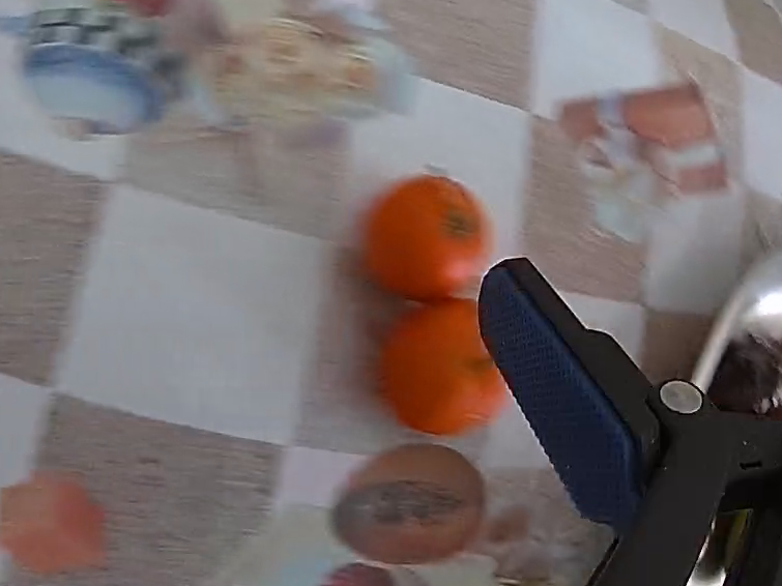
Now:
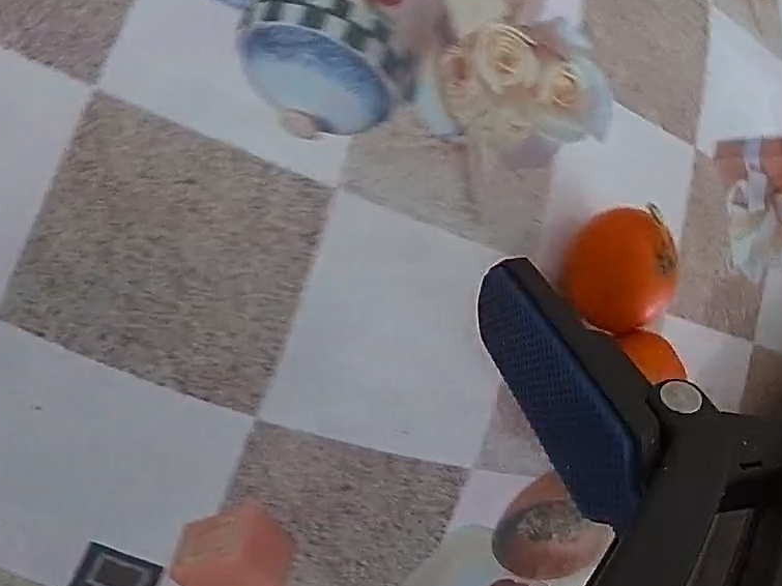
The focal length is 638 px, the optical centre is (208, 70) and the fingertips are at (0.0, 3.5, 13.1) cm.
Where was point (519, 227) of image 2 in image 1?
[310, 205]
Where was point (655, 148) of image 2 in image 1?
[473, 116]
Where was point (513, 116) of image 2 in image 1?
[294, 102]
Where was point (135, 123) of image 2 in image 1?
out of view
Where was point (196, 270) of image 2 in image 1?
out of view
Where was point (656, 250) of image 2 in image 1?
[442, 212]
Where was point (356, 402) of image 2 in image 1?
[152, 377]
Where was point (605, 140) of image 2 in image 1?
[410, 114]
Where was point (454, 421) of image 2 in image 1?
[259, 398]
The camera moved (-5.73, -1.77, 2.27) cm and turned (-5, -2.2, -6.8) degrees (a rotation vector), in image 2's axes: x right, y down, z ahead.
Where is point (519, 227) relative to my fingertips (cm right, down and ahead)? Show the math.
Same point in image 1: (310, 205)
Lens distortion: too large to triangulate
Estimated depth: about 16.7 cm
Right of the camera: about 9.1 cm
Down from the camera: about 4.6 cm
Offset = (right, down, depth) - fingertips = (9.1, 4.6, 16.7) - (0.0, 3.5, 13.1) = (9.1, 1.1, 3.6) cm
Would closing now pinch that exact spot? no
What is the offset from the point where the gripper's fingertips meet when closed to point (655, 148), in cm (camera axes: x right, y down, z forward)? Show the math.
Same point in image 1: (473, 116)
Lens distortion: too large to triangulate
Estimated depth: about 18.2 cm
Right of the camera: about 15.6 cm
Down from the camera: about 2.7 cm
Offset = (right, down, depth) - fingertips = (15.6, 2.7, 18.2) - (0.0, 3.5, 13.1) = (15.6, -0.8, 5.1) cm
Would closing now pinch that exact spot? no
